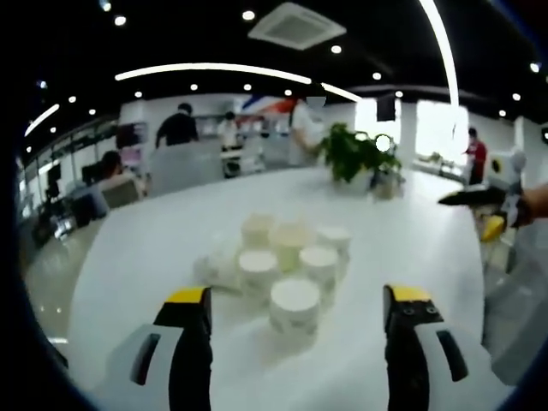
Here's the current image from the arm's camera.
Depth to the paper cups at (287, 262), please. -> 24.8cm from the camera.
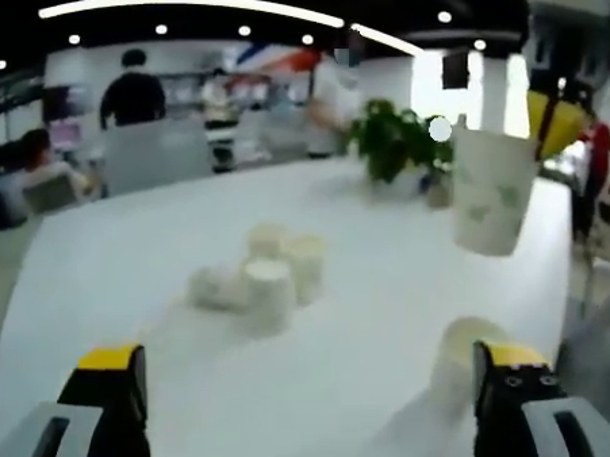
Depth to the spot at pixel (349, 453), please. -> 19.9cm from the camera.
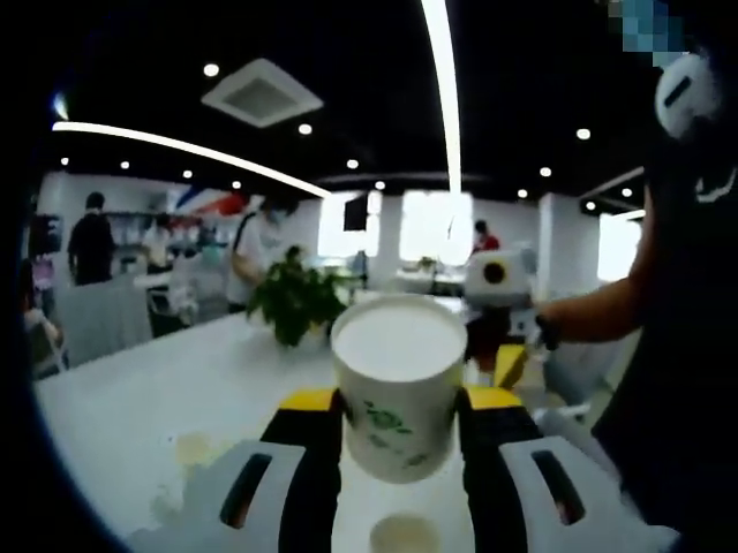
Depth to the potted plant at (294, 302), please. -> 66.8cm from the camera.
